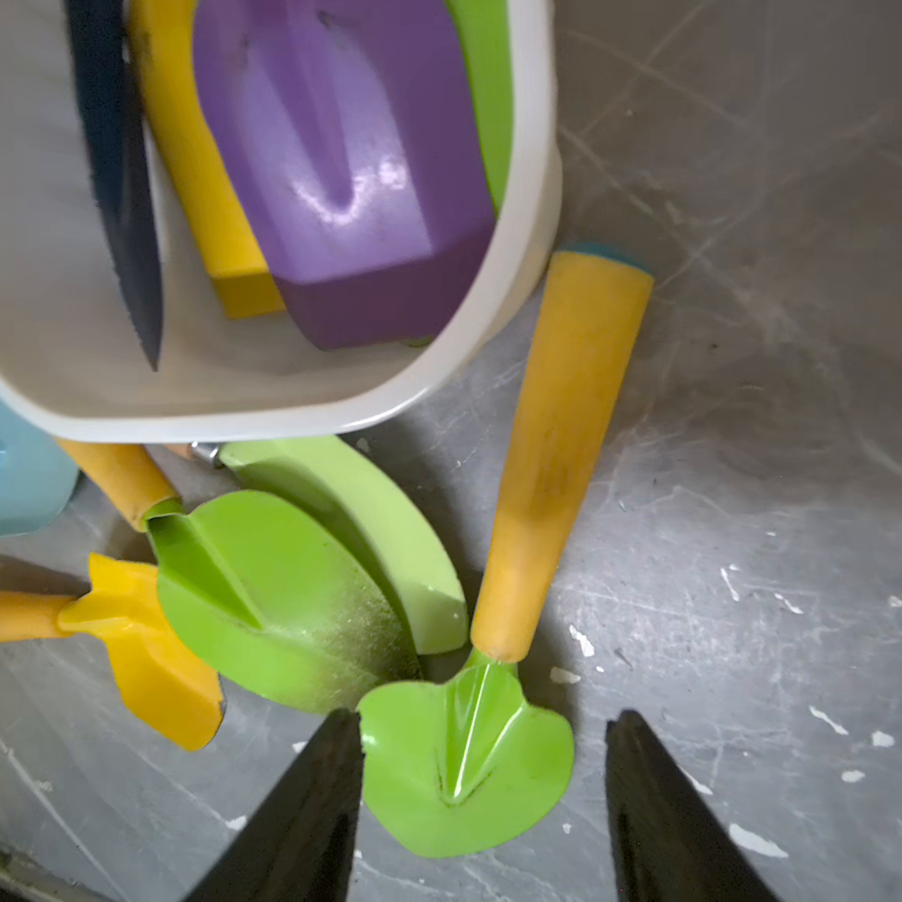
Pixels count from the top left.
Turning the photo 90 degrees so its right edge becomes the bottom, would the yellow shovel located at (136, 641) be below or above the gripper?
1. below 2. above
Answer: 2. above
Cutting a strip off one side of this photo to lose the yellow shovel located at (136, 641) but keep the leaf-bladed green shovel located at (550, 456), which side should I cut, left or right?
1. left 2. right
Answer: 1. left
